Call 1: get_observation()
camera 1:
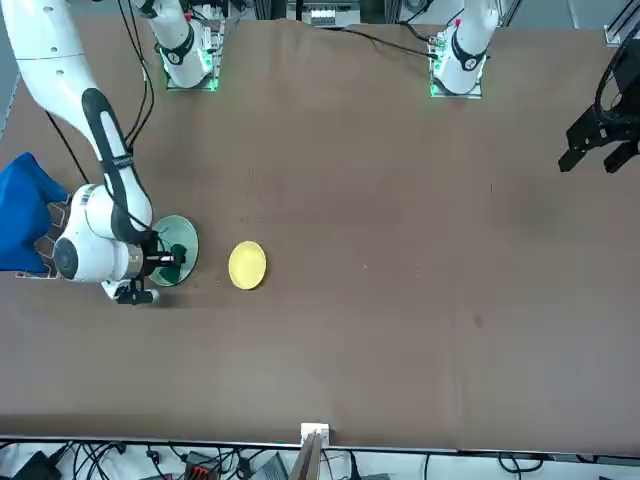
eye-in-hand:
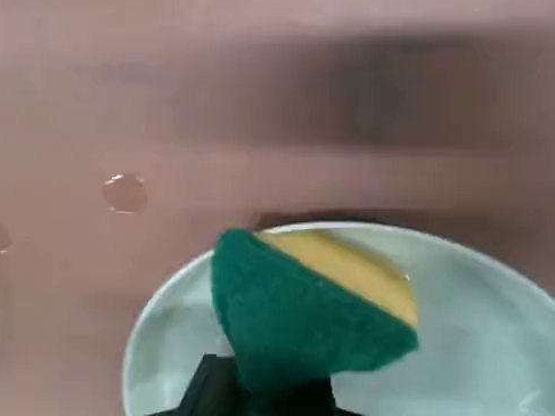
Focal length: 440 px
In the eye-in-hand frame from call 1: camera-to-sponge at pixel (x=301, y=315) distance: 124 millimeters
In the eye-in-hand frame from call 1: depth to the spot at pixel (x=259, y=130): 146 millimeters
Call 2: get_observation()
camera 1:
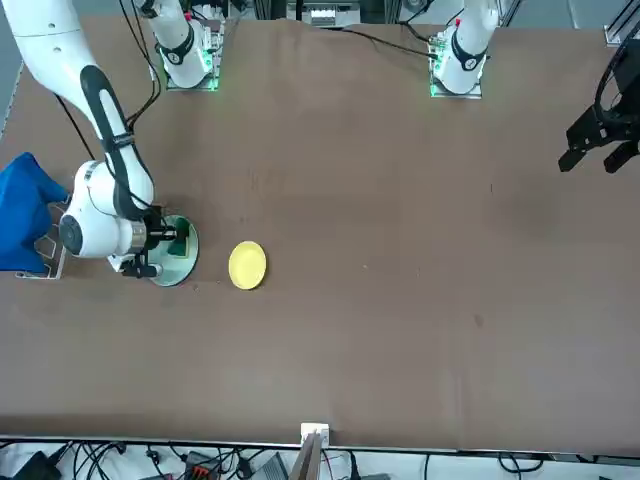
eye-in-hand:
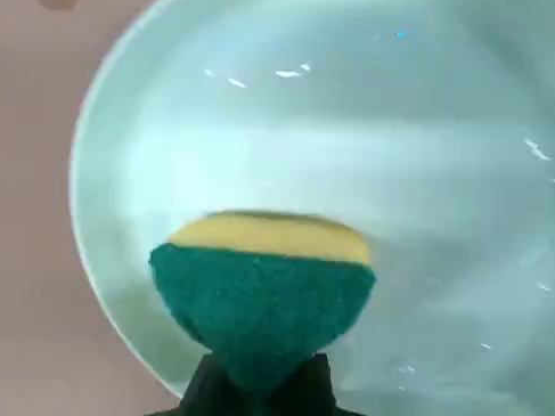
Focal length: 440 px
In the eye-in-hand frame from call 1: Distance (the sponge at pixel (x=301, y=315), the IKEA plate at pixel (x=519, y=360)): 81 millimeters
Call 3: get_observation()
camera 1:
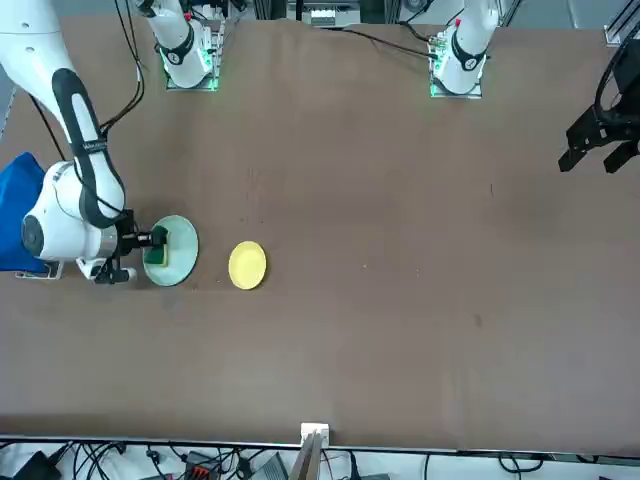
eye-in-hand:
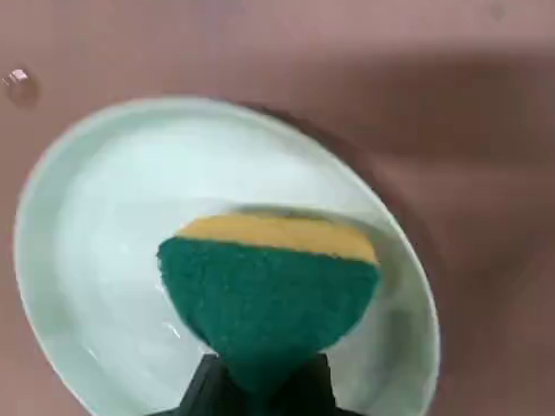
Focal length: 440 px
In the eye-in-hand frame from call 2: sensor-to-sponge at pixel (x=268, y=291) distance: 127 millimeters
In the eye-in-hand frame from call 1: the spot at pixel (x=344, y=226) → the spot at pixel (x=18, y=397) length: 206 millimeters
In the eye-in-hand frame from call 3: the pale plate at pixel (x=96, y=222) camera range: 198 millimeters
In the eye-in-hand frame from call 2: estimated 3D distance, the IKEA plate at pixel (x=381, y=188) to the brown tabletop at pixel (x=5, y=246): 170 millimeters
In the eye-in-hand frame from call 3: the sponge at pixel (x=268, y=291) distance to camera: 128 millimeters
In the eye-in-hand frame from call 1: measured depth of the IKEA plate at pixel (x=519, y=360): 144 millimeters
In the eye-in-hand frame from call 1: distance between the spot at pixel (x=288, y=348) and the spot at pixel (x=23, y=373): 168 millimeters
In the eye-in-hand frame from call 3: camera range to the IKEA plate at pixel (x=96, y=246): 203 millimeters
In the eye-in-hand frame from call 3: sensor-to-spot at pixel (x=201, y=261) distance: 131 millimeters
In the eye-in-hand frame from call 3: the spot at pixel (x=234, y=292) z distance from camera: 129 millimeters
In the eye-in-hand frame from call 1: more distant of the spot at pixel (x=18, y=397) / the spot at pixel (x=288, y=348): the spot at pixel (x=18, y=397)
